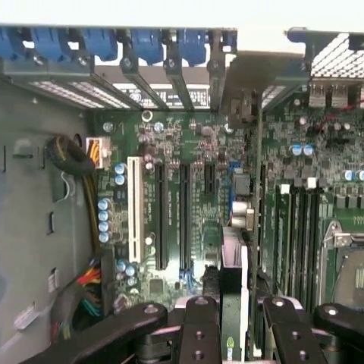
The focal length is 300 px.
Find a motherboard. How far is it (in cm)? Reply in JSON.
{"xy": [183, 197], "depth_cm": 24.8}
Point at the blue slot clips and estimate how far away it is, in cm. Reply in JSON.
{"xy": [99, 45], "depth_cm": 12.6}
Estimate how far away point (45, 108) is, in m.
0.184
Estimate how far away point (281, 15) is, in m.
0.098
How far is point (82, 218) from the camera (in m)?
0.238
